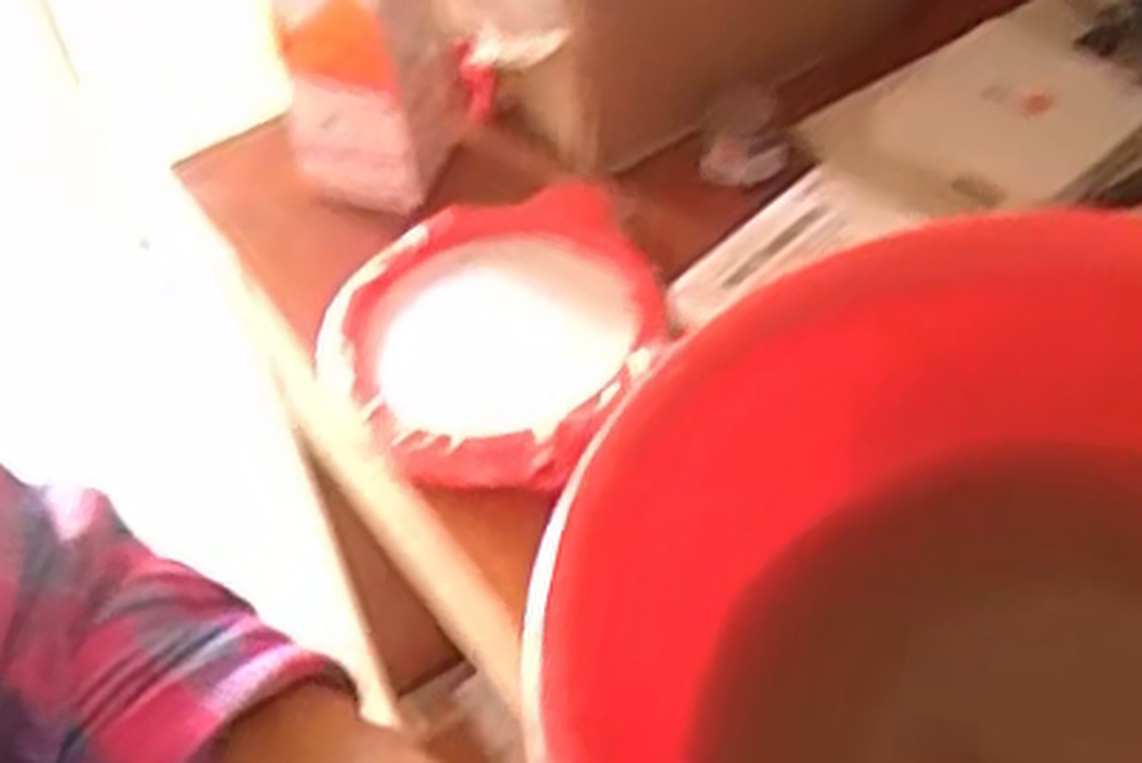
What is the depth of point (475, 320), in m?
0.70
